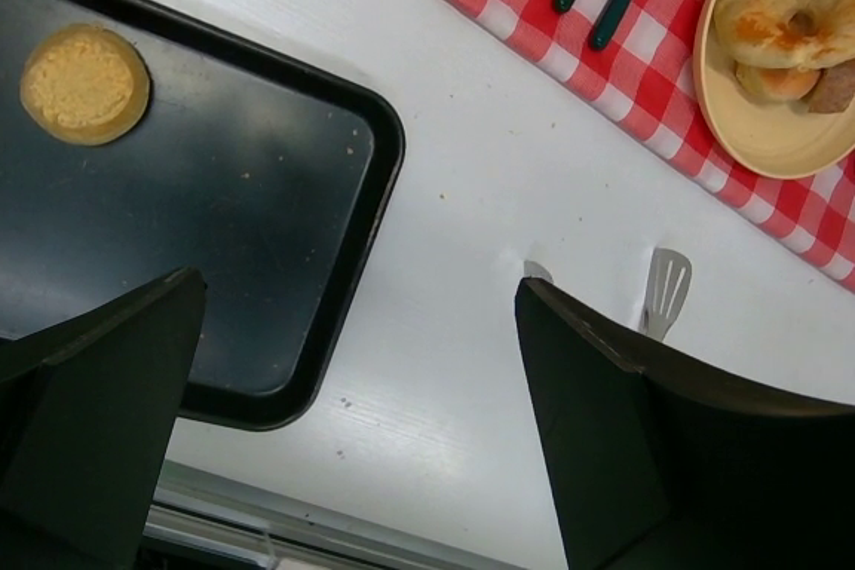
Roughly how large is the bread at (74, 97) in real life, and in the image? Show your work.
Physical size ≈ 6.7 cm
Edge pixels: (43, 129), (129, 43)
Apparent size = √((129 - 43)² + (129 - 43)²) = 122 px
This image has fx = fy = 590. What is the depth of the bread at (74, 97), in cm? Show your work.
Depth = focal length · physical size / apparent size = 590 · 6.7 / 122 = 32.4 cm
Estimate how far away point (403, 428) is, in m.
0.447
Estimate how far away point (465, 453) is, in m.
0.466
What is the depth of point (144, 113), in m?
0.360
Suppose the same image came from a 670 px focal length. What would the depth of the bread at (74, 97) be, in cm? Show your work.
Depth = focal length · physical size / apparent size = 670 · 6.7 / 122 = 36.8 cm
